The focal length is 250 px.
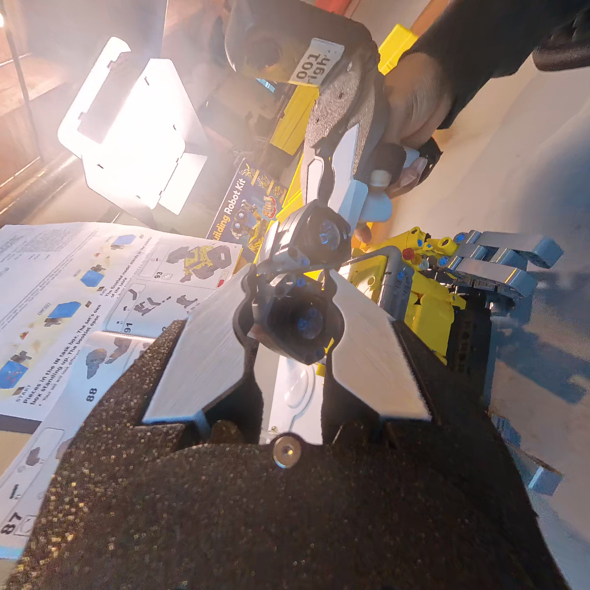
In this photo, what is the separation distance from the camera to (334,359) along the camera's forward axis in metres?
0.078

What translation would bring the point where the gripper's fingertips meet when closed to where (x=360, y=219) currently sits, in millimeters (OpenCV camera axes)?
(51, -44, 40)

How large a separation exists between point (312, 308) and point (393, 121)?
0.164m

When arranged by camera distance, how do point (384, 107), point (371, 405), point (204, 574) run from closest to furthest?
point (204, 574)
point (371, 405)
point (384, 107)

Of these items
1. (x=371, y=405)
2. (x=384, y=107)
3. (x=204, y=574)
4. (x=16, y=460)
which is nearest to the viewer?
(x=204, y=574)

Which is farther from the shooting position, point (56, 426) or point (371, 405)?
point (56, 426)

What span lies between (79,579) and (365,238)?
23.7cm

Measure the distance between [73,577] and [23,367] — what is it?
33.5 centimetres

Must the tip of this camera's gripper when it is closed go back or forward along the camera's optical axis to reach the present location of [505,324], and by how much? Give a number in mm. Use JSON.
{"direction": "forward", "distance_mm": 38}

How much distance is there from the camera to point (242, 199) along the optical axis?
0.654 meters

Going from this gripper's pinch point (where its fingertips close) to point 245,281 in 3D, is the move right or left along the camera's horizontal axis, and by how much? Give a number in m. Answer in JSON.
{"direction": "left", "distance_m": 0.024}

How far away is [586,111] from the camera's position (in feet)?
0.668

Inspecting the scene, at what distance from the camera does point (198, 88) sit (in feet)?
12.001

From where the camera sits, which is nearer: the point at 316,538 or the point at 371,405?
the point at 316,538

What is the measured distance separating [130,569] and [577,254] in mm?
268

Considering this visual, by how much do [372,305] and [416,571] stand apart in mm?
77

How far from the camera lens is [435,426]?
0.061 metres

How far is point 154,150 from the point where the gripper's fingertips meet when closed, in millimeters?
635

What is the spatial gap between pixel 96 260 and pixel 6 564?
238.4 cm

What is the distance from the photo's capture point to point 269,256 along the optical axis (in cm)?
13.6

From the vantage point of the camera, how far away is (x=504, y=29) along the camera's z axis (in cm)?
17.9

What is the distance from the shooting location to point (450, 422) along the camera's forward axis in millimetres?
62

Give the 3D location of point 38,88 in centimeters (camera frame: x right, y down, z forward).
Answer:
(-277.5, -222.7, 267.5)

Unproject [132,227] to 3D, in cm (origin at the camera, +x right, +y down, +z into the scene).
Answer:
(-26.5, -11.0, 40.4)

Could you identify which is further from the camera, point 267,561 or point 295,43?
point 295,43

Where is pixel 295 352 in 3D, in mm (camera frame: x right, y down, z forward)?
(0, 29, 123)

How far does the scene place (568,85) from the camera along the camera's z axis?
0.225 meters
